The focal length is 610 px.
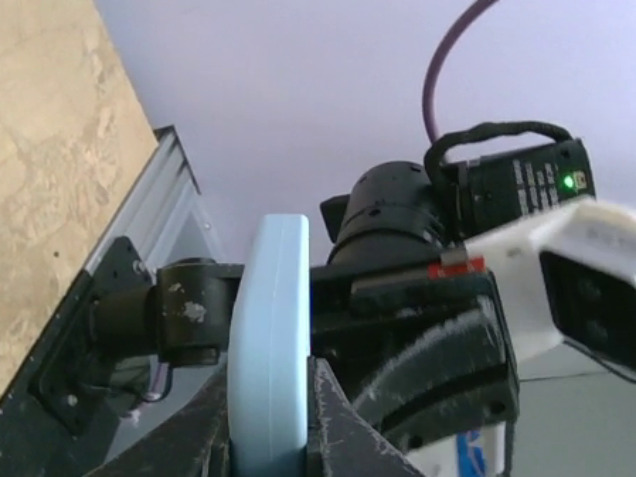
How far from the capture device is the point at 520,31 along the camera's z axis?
2.121 ft

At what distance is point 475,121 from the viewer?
2.325ft

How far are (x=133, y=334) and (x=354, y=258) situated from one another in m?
0.333

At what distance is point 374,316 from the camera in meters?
0.217

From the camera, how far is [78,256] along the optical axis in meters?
0.554

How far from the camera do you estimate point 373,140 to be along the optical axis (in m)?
0.735

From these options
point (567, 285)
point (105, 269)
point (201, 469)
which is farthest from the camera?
point (105, 269)

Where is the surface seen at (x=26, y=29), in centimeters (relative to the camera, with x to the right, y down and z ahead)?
(-25.4, -18.2, 53.1)

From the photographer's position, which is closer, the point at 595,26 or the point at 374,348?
the point at 374,348

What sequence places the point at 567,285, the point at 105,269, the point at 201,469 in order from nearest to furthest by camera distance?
1. the point at 201,469
2. the point at 567,285
3. the point at 105,269

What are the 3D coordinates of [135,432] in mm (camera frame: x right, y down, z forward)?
(-178, 189, 581)

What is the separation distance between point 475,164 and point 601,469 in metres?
3.098

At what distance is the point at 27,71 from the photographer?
524 mm

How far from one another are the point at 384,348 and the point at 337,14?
516 mm

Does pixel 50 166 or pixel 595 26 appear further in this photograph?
pixel 595 26

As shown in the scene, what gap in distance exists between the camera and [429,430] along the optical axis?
21.7 cm

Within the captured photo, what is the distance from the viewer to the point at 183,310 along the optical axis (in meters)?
0.486

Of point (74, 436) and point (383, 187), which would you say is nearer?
point (383, 187)

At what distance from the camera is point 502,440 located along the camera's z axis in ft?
2.336

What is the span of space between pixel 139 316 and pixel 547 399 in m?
3.138

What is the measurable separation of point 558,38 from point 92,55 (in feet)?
1.590

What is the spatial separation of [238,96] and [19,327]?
372 mm

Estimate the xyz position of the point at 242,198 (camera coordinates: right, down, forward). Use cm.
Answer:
(-9.9, -5.1, 80.2)
